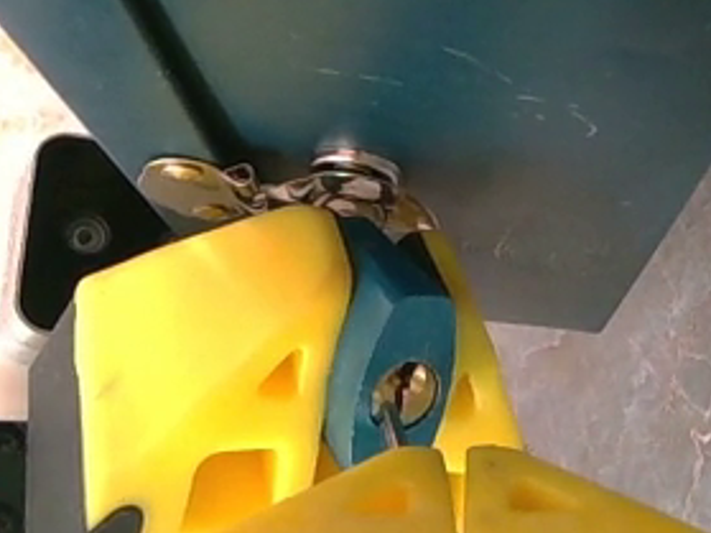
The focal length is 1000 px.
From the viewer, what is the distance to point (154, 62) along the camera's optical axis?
0.322 ft

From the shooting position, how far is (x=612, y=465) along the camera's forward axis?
13.48 inches

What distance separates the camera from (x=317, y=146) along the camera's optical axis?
117 millimetres

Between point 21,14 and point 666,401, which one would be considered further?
point 666,401

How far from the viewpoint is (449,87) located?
0.314 ft

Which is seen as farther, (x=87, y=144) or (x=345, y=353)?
(x=87, y=144)

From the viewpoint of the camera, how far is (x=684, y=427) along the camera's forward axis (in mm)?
280

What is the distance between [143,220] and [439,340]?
0.103 meters

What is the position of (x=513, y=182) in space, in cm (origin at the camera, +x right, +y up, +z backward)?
(1.9, 1.0, -11.7)

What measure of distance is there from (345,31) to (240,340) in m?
0.041

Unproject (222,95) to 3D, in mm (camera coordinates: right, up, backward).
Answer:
(-14, 18, -106)

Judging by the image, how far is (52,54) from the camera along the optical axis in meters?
0.099

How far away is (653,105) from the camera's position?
0.093 metres

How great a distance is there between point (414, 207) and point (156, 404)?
0.038 m

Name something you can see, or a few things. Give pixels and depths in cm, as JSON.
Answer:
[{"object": "small blue metal padlock", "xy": [383, 345], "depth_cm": 11.3}]

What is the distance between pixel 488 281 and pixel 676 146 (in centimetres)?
5.8

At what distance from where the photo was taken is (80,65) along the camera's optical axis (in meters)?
0.100

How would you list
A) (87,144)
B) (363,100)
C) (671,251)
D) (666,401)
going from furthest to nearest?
(666,401) > (671,251) > (87,144) > (363,100)
